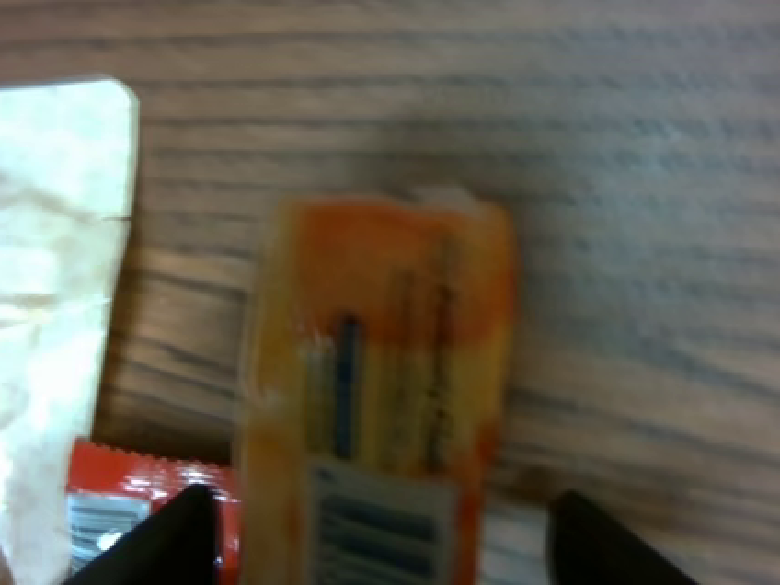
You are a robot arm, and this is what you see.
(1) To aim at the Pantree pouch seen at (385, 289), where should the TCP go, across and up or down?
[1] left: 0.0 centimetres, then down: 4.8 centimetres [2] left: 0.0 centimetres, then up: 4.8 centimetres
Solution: 2
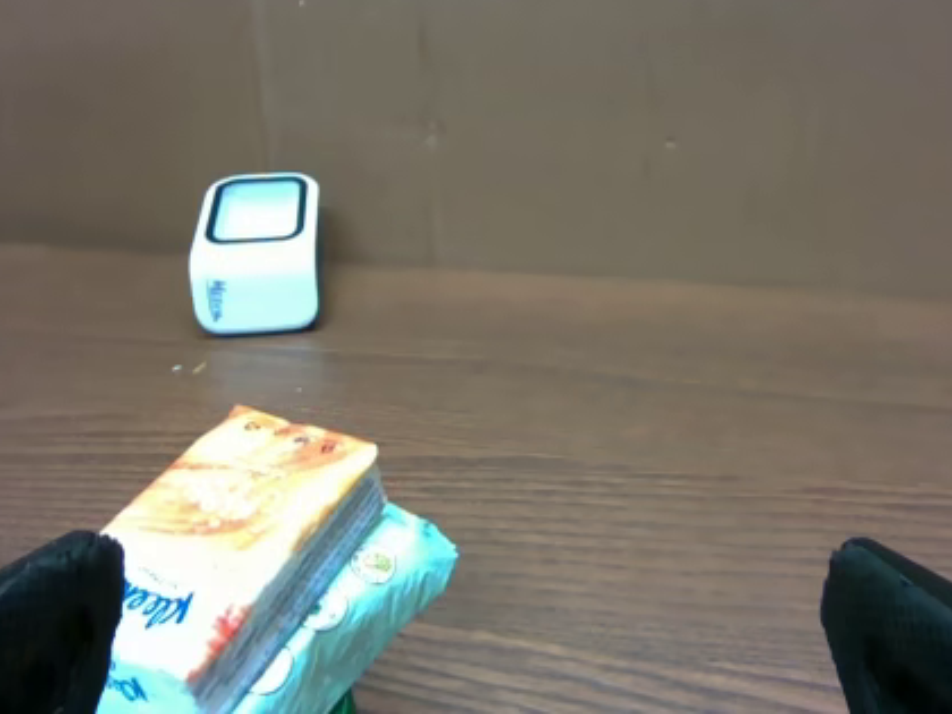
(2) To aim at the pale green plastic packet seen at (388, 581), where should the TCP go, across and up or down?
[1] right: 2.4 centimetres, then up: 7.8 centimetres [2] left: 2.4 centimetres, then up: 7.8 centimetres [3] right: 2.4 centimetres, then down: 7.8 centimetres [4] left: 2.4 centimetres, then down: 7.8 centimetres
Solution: 4
